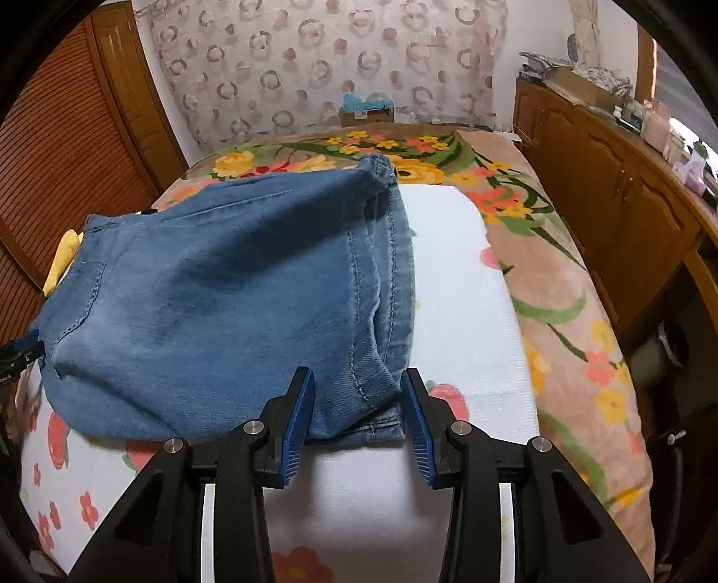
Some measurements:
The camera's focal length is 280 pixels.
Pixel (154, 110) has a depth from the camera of 1.16 m.
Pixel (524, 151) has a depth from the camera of 1.34 m.
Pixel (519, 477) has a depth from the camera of 0.06 m.
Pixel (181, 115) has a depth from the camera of 1.41 m.
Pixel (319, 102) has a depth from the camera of 1.48 m.
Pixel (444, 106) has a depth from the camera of 1.46 m.
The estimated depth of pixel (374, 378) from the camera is 0.12 m.
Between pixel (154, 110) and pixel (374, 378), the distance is 2.16 m.
